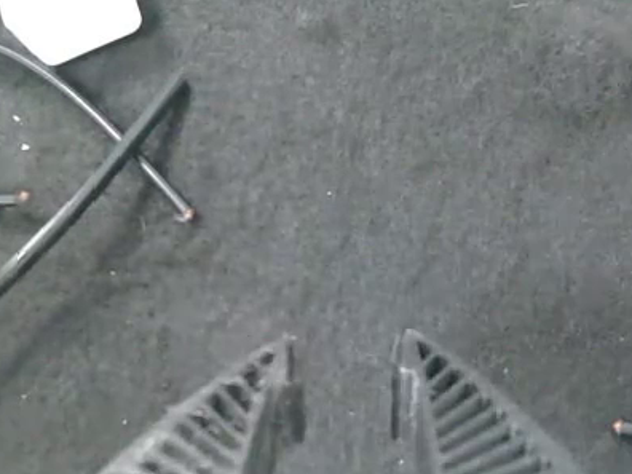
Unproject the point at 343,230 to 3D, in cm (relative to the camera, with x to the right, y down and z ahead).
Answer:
(0.7, -0.2, 18.1)

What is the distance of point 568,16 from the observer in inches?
7.27

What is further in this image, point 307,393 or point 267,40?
point 267,40

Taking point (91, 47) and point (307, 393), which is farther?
point (91, 47)

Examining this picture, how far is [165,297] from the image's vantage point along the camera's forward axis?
0.18 m

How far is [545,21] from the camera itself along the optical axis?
18.5 cm

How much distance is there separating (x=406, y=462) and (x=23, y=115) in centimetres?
13.7

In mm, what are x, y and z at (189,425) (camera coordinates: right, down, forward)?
(-18, 27, 106)

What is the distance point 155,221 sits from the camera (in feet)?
0.62

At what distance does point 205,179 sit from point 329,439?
2.90 inches

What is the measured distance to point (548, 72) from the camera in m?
0.18

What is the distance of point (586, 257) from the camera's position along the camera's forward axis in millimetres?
168

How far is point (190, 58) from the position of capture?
20.1cm

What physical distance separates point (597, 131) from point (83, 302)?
135mm

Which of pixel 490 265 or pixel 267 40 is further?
pixel 267 40

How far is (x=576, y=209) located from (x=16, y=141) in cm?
14.8

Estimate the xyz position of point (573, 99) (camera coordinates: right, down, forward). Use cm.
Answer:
(6.4, -3.4, 17.9)

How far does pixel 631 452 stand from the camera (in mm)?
155

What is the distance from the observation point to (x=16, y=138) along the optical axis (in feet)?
0.67

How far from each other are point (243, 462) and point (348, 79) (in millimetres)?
118
